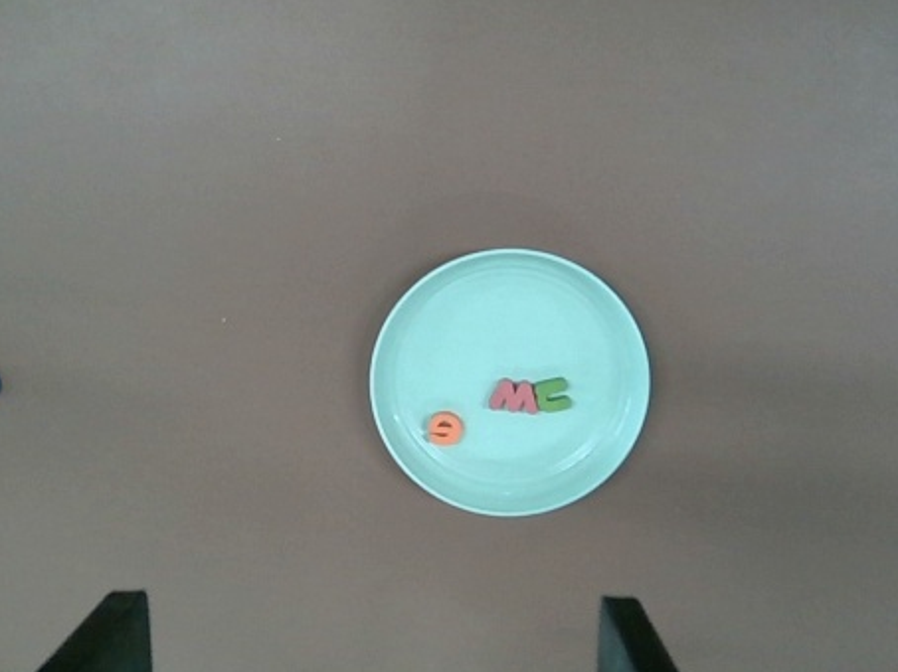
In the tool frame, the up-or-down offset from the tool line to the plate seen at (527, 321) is 0.024 meters up.
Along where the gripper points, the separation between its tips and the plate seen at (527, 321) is 0.393 meters.
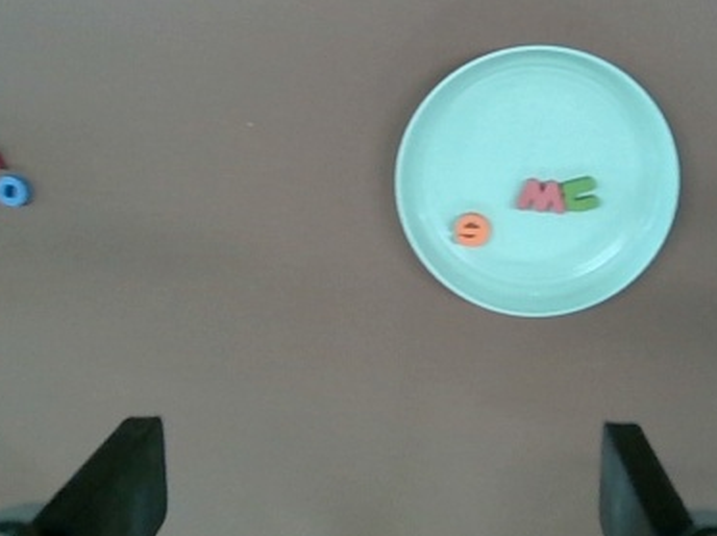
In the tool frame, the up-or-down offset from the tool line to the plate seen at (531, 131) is 0.042 meters up.
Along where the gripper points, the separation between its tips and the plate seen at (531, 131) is 0.380 meters.
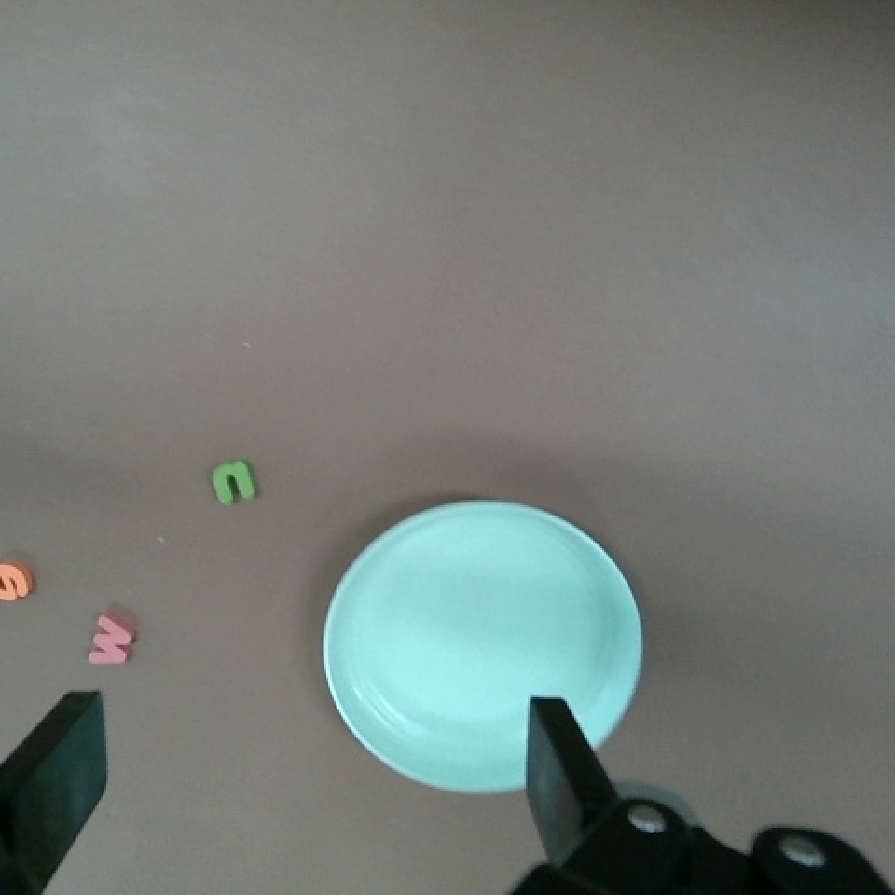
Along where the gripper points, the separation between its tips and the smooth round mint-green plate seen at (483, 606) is 0.294 meters.
